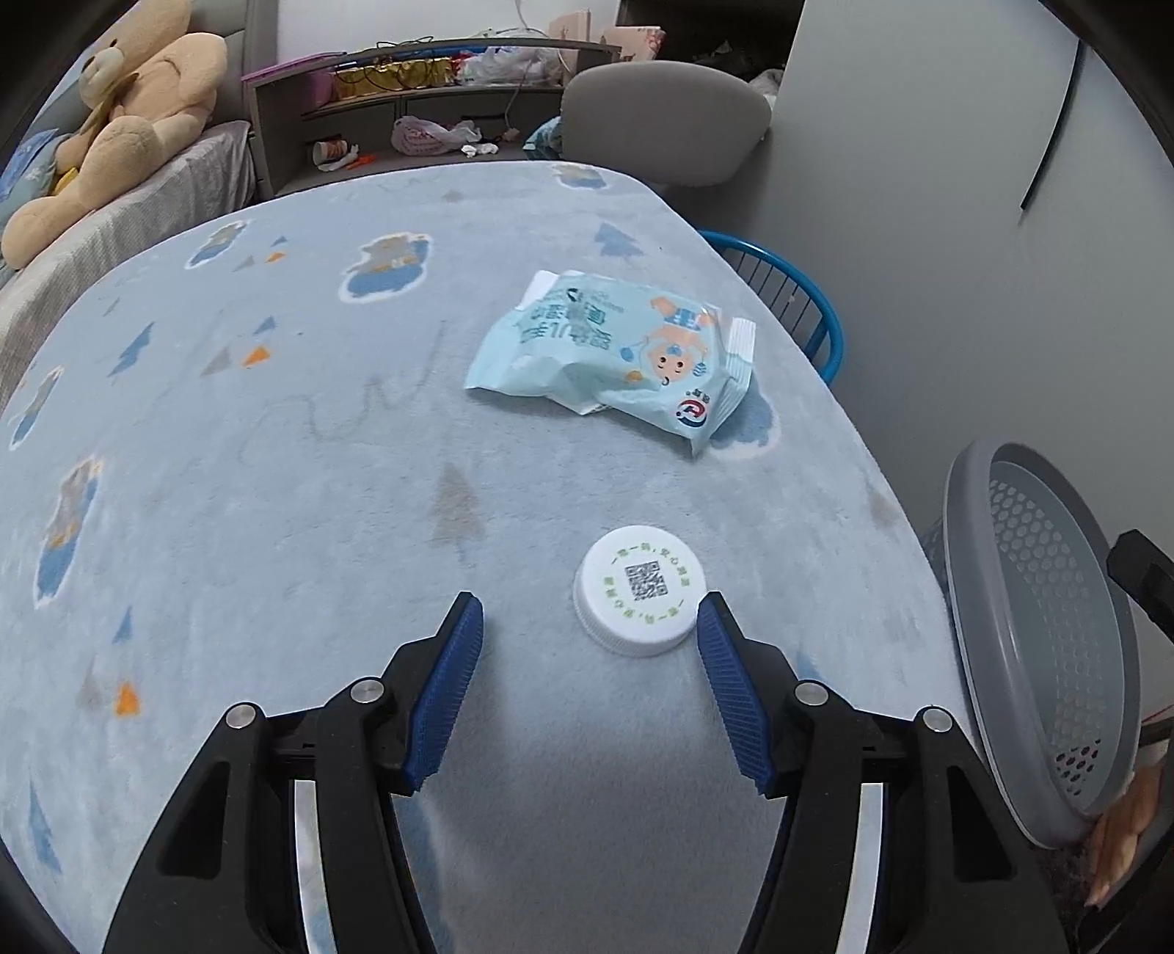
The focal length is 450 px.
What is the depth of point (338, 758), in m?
0.06
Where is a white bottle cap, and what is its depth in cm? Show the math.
Location: (637, 584)
Edge pixels: (610, 649), (668, 533)
Size in the image = √((668 − 610)² + (649 − 533)²) = 130 px
True size ≈ 3.9 cm
Depth = focal length × true size ÷ size in the image = 450 × 3.9 ÷ 130 = 13.5 cm
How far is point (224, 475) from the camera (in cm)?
13.7
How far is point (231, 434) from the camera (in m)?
0.15
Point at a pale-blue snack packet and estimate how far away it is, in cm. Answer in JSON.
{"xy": [588, 343], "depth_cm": 15.8}
